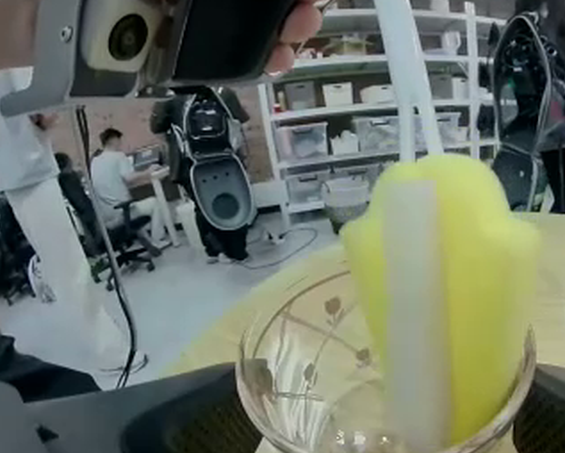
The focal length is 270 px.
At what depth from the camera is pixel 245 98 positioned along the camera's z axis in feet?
9.78

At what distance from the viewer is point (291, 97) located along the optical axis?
7.816 ft

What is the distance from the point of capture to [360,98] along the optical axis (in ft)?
7.77

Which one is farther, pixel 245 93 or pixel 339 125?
pixel 245 93

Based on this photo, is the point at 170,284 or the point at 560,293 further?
the point at 170,284

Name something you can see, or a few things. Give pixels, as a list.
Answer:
- clear glass cup (359, 436)

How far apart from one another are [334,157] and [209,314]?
1.62 meters

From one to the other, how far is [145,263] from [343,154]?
2107 millimetres

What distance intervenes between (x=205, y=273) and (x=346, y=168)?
1519 mm

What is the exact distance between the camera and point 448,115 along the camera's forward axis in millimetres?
2010

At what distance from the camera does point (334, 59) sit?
7.007 feet

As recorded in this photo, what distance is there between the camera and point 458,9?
213.1 cm

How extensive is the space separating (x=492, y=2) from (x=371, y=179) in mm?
2720

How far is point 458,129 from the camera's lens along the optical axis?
2168mm

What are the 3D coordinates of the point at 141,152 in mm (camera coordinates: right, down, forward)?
(-1616, -806, 3107)

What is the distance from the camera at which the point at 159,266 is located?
2601 millimetres

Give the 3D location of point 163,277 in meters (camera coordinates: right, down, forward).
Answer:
(-1.027, 0.415, 2.380)

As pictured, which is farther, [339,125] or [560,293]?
[339,125]
